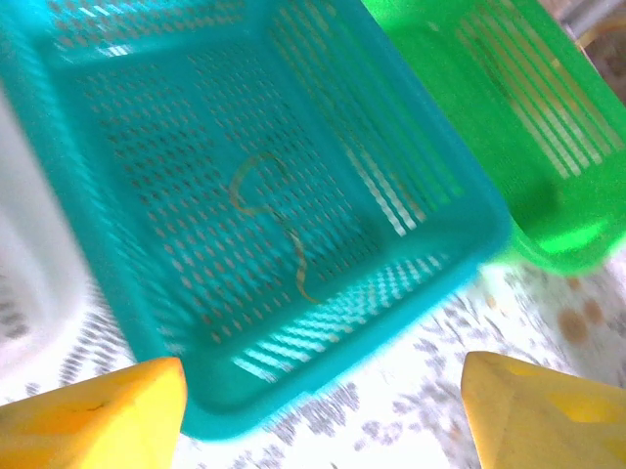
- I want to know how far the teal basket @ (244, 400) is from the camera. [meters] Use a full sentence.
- The estimated depth of the teal basket @ (244, 400) from the camera is 0.179 m.
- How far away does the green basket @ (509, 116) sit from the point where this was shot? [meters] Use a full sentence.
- Measured from the camera, the green basket @ (509, 116) is 0.487 m away.
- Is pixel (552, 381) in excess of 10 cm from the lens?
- nope
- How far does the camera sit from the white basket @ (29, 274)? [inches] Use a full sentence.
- The estimated depth of the white basket @ (29, 274) from the camera is 10.0 in.
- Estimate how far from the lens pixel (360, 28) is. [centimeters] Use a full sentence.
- Along the camera's viewing axis, pixel (360, 28) is 31.6 cm out.
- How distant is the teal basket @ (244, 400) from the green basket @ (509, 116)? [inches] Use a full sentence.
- The green basket @ (509, 116) and the teal basket @ (244, 400) sit about 18.8 in from each other.
